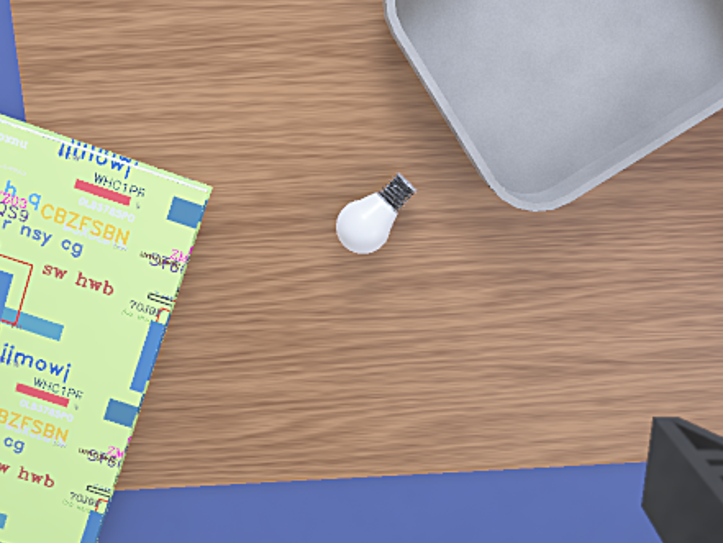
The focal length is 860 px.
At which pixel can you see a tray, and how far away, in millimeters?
(579,17), 391 millimeters

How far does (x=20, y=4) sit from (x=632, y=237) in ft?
1.007

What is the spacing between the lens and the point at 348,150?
0.406 metres

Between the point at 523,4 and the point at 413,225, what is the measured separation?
0.373 ft

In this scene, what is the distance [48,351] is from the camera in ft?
1.348

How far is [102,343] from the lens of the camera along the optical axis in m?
0.411

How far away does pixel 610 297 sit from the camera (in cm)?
43.0

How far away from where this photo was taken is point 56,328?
408 mm

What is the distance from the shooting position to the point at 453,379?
43.9 centimetres

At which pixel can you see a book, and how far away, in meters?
(17,310), 0.405 meters

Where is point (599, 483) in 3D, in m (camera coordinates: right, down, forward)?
(0.123, 0.110, 0.459)

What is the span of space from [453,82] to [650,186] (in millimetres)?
108

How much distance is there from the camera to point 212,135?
0.402m

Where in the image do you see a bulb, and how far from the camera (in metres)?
(372, 217), 0.392 metres

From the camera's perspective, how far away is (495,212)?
0.417 metres

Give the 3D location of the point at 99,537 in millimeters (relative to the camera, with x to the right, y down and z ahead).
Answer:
(-138, 140, 459)
